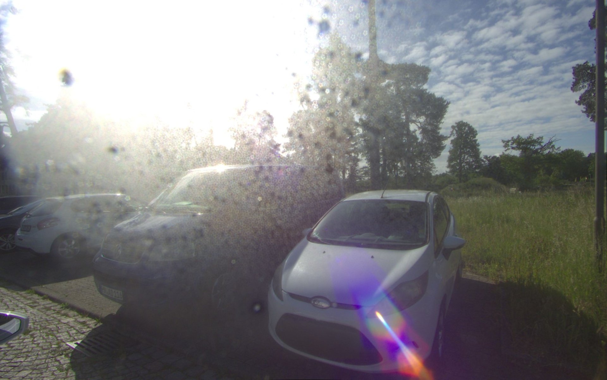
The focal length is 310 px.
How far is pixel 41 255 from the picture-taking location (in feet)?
25.7

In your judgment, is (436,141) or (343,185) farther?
(436,141)

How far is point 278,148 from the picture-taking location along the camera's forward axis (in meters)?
60.4

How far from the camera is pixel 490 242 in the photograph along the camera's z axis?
6346mm

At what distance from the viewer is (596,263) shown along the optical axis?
325 centimetres

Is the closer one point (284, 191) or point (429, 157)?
point (284, 191)

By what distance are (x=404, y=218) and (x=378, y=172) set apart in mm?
11114

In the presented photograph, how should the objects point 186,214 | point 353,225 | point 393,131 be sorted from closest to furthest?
point 186,214
point 353,225
point 393,131

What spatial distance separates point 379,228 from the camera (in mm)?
4635

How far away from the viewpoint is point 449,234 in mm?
3780

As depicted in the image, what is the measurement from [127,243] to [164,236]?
0.49 metres

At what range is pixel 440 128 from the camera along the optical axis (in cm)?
4483

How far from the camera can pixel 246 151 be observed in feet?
220

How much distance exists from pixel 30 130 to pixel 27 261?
19806mm

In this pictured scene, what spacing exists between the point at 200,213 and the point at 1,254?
7748 mm

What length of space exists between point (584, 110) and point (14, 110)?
62.5m

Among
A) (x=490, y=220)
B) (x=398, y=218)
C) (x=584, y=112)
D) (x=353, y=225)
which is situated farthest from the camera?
(x=584, y=112)

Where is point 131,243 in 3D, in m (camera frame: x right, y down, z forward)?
(-1.96, 0.53, 3.54)

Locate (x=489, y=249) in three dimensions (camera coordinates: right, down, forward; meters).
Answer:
(3.50, 0.97, 5.86)

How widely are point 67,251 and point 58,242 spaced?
264 millimetres

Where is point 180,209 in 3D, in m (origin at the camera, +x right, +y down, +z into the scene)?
(-1.53, 0.16, 3.83)

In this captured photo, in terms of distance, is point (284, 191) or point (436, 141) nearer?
point (284, 191)

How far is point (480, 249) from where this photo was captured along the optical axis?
5760 millimetres
